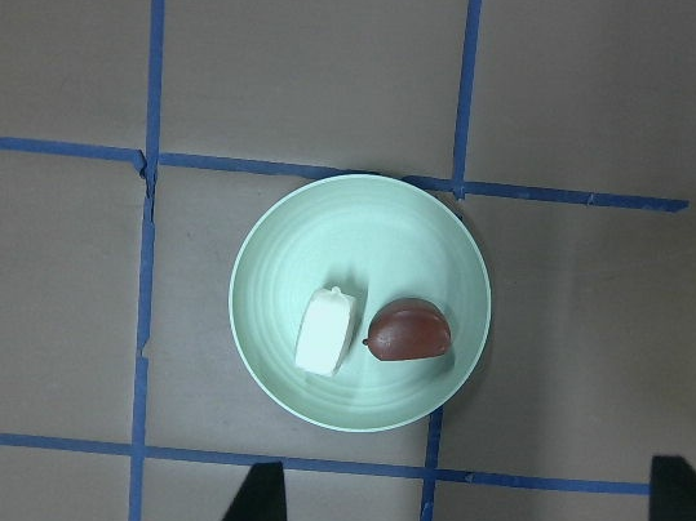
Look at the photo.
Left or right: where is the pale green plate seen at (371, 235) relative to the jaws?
Left
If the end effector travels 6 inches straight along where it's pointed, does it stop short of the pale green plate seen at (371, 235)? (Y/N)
Y
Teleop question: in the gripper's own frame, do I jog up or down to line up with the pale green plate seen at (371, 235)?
Up
